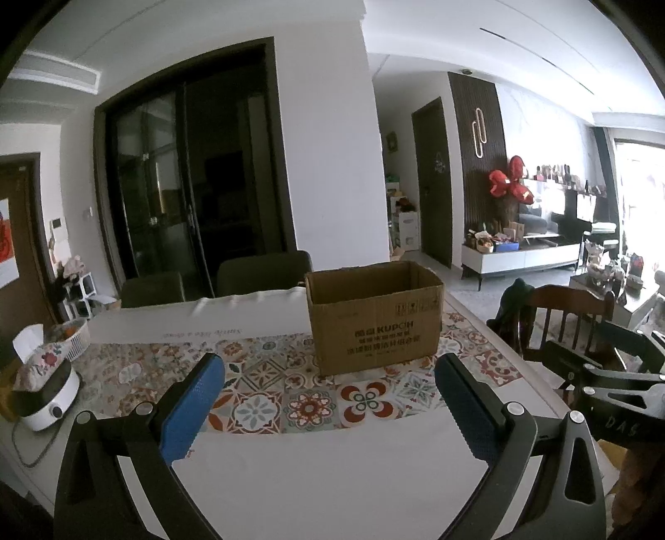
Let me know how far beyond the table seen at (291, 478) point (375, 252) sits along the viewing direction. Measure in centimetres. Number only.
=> 138.4
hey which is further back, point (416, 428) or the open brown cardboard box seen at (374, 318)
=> open brown cardboard box seen at (374, 318)
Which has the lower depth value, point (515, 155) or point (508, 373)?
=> point (508, 373)
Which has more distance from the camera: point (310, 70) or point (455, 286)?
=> point (455, 286)
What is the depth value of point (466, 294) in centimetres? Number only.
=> 218.9
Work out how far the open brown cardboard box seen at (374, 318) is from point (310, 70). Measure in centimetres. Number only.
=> 157.9
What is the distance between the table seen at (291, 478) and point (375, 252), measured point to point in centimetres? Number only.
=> 149.3
